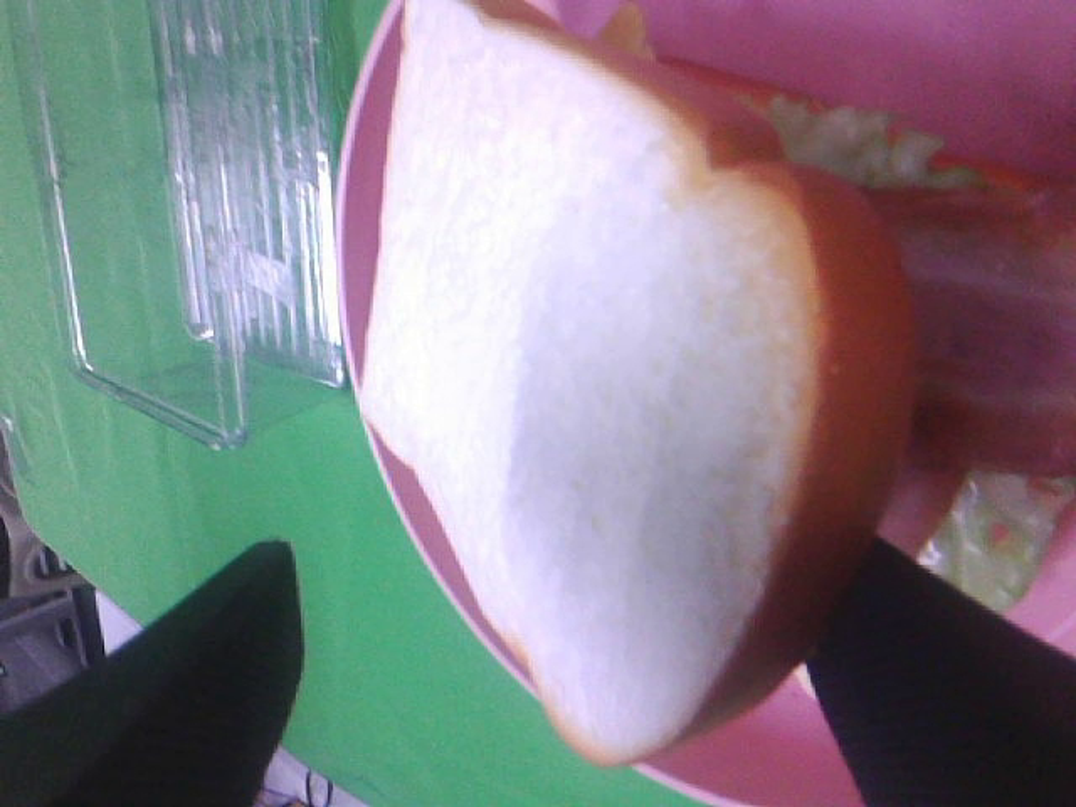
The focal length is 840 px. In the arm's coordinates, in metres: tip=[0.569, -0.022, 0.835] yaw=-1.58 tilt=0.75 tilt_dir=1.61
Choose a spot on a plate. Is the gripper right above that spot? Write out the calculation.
Plate: pixel (775, 755)
Going straight down, the gripper lands at: (820, 399)
Offset right in the image: about 0.014 m, ignoring height (the point only appears left of the landing spot because of the viewpoint)
Offset up in the image: about -0.072 m
Image right, in the arm's axes = (cos(yaw), sin(yaw)) = (cos(-1.58), sin(-1.58)) = (-0.009, -1.000)
Image up, in the arm's axes = (-sin(yaw), cos(yaw)) = (1.000, -0.009)
Move = offset right * image right + offset up * image up = 0.014 * (-0.009, -1.000) + (-0.072) * (1.000, -0.009) = (-0.072, -0.013) m
Goal = tip + move = (0.569, -0.022) + (-0.072, -0.013) = (0.497, -0.035) m
Length of the move = sqrt((-0.072)^2 + (-0.013)^2) = 0.073 m
Lined up (within 0.02 m)? 0.073 >= 0.02, so no
